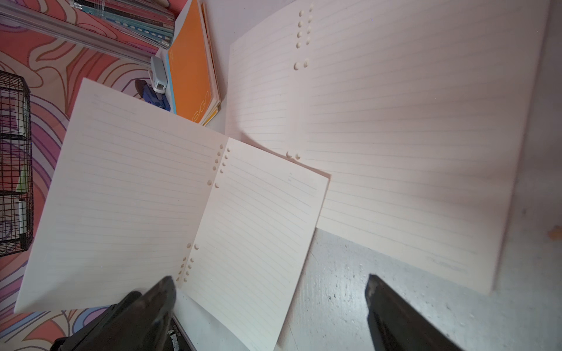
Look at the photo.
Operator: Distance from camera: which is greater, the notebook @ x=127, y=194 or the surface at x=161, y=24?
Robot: the surface at x=161, y=24
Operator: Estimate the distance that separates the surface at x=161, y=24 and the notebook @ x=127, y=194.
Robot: approx 46.9 cm
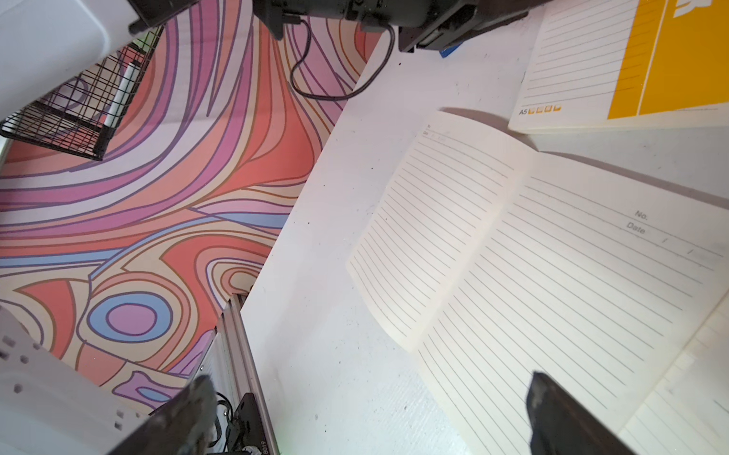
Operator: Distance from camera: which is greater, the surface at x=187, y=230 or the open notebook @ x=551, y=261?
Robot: the surface at x=187, y=230
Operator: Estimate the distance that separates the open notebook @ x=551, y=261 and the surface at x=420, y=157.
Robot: approx 18.4 cm
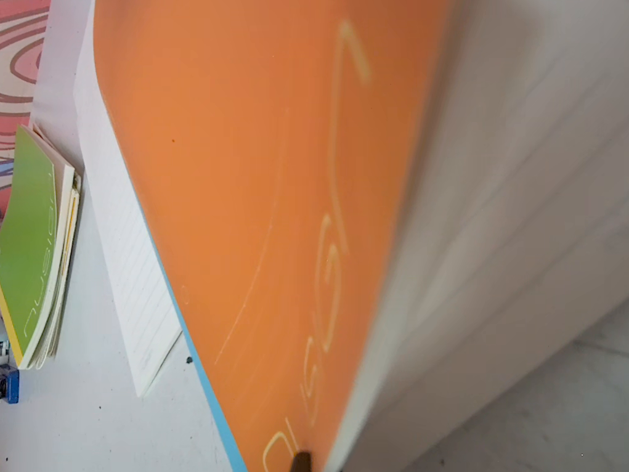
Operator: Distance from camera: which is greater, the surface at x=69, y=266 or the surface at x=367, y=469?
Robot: the surface at x=69, y=266
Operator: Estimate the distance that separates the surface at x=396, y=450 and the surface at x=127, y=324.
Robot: approx 17.2 cm
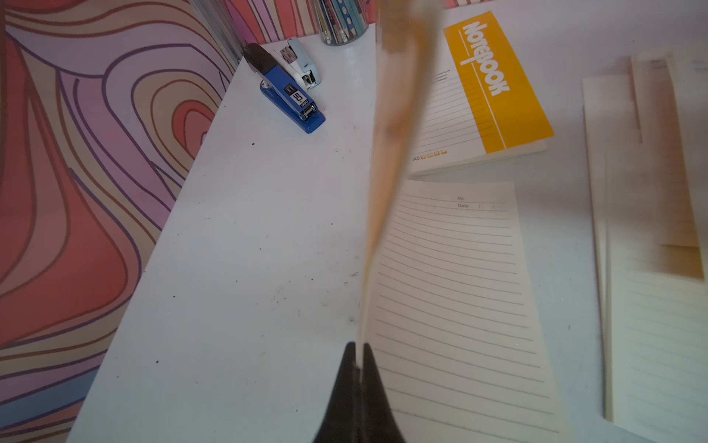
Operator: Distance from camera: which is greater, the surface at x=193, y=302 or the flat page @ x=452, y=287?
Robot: the surface at x=193, y=302
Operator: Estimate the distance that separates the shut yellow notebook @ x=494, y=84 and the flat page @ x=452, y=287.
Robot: approx 21.3 cm
